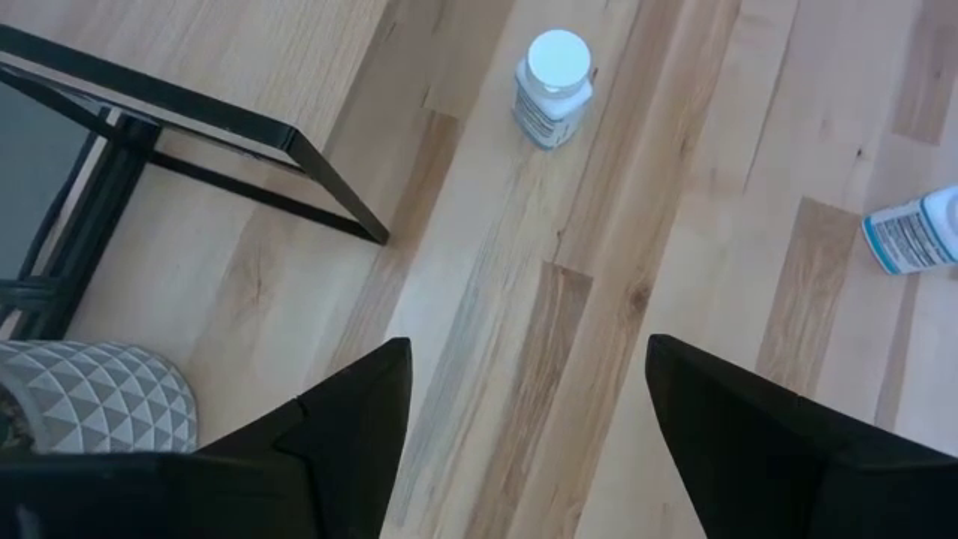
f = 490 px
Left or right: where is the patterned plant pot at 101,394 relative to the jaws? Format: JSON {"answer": "left"}
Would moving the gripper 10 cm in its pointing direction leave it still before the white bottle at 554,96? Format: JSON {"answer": true}
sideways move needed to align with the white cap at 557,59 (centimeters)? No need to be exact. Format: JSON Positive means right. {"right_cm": 3}
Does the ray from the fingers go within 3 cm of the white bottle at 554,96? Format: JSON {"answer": false}
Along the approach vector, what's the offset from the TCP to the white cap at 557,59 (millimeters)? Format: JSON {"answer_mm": 230}
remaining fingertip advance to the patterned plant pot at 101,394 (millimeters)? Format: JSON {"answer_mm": 131}
